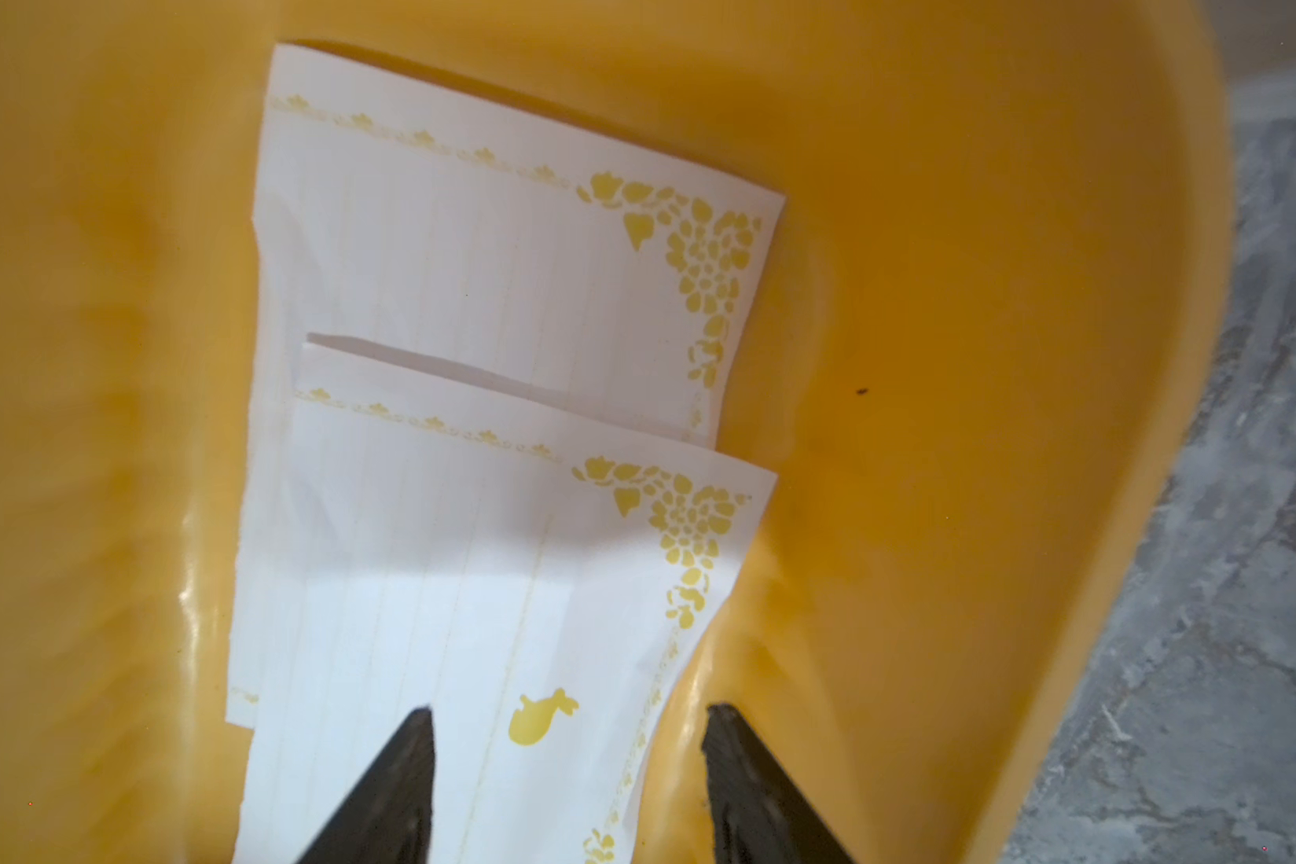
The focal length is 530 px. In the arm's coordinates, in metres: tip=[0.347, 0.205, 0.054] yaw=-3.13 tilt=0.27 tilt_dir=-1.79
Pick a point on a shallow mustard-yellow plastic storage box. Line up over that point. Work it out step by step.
Shallow mustard-yellow plastic storage box: at (2, 803)
Going straight down, the gripper lands at: (573, 638)
Gap right in the image ≈ -0.105 m
Gap up in the image ≈ -0.013 m
Image right, in the arm's axes = (cos(yaw), sin(yaw)) = (cos(-3.13), sin(-3.13)) = (-1.000, -0.012)
Image up, in the arm's axes = (-sin(yaw), cos(yaw)) = (0.012, -1.000)
Move = gap right * image right + gap up * image up = -0.105 * (-1.000, -0.012) + (-0.013) * (0.012, -1.000) = (0.105, 0.014) m
Goal = tip + move = (0.347, 0.205) + (0.105, 0.014) = (0.452, 0.219) m
Length of the move = sqrt(0.105^2 + 0.014^2) = 0.106 m
Lined up already (within 0.02 m)? 0.106 >= 0.02, so no
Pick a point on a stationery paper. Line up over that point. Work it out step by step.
Stationery paper: at (515, 548)
Going straight down, the gripper lands at: (573, 638)
Gap right in the image ≈ -0.013 m
Gap up in the image ≈ 0.022 m
Image right, in the arm's axes = (cos(yaw), sin(yaw)) = (cos(-3.13), sin(-3.13)) = (-1.000, -0.012)
Image up, in the arm's axes = (-sin(yaw), cos(yaw)) = (0.012, -1.000)
Move = gap right * image right + gap up * image up = -0.013 * (-1.000, -0.012) + 0.022 * (0.012, -1.000) = (0.013, -0.022) m
Goal = tip + move = (0.347, 0.205) + (0.013, -0.022) = (0.360, 0.183) m
Length of the move = sqrt(0.013^2 + (-0.022)^2) = 0.026 m
Lined up already (within 0.02 m)? 0.026 >= 0.02, so no
